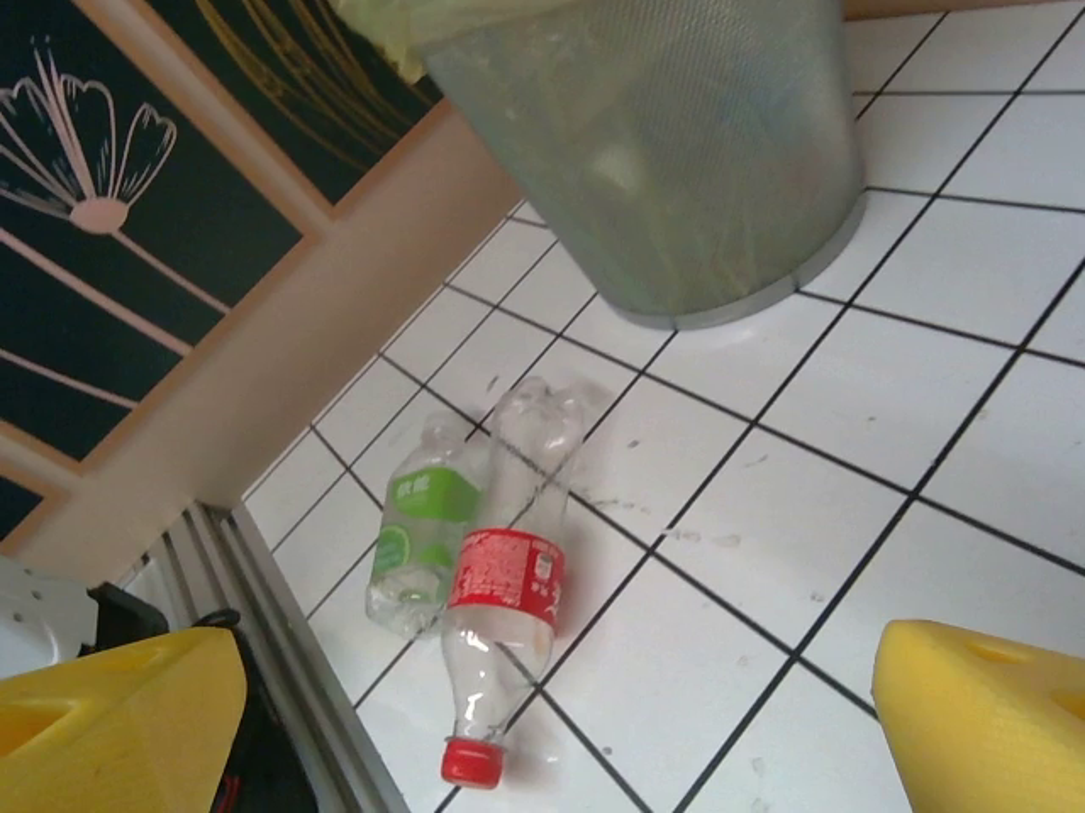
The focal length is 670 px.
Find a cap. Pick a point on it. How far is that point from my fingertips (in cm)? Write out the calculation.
Where the fingertips would meet: pixel (556, 660), depth ≈ 9.3 cm
Cap: pixel (472, 763), depth ≈ 32.3 cm
Forward = object depth - fingertip depth = 32.3 - 9.3 = 23.0 cm
Right of the fingertips ≈ -3.6 cm
Down from the fingertips ≈ 13.5 cm
Straight-line distance = √(forward² + right² + down²) = √(23.0² + (-3.6)² + 13.5²) = 26.9 cm
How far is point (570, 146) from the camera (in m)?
0.376
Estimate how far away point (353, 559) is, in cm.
52.1
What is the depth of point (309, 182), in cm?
67.0
